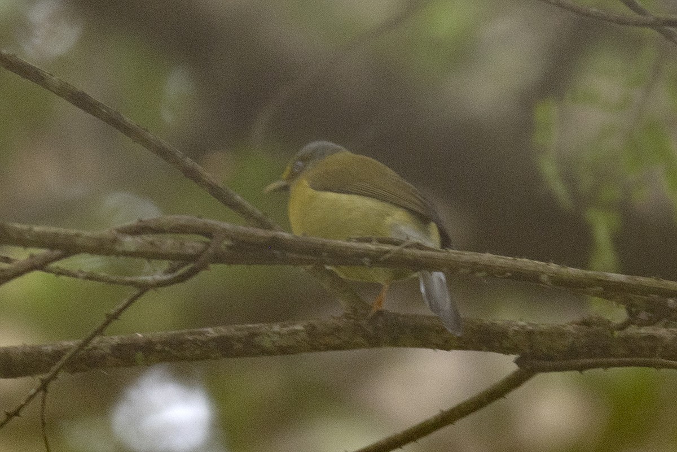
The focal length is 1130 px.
[request] what depth is the small yellow bird at (365, 213) at
Reply in plain English.
[reply] The distance from the camera to the small yellow bird at (365, 213) is 52.4 cm.
[request] Could you figure out which of pixel (337, 27) and pixel (380, 334) is farther away? Reply in plain English.
[reply] Between pixel (337, 27) and pixel (380, 334), the object deeper in the scene is pixel (337, 27).
[request] How far is pixel (95, 147) from where the picture was taken? Reply in plain English.
[reply] The camera sees pixel (95, 147) at a depth of 54.9 cm.
[request] Let me know the depth of pixel (20, 364). Reply in plain English.
[reply] The z-distance from the camera to pixel (20, 364) is 44.3 cm.
